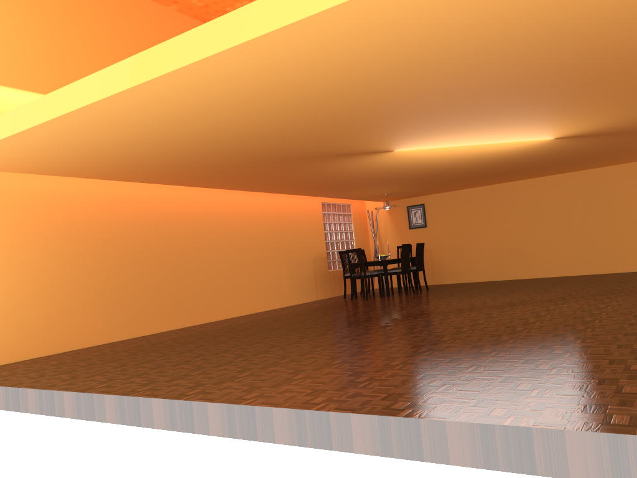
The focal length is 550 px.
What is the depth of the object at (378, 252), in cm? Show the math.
Opposite edges: (377, 241), (379, 260)
Actual size ≈ 31.2 cm
Size in pixels = √((379 − 377)² + (260 − 241)²) = 19 px
Distance = focal length × actual size / size in pixels = 550 × 31.2 / 19 = 903.2 cm
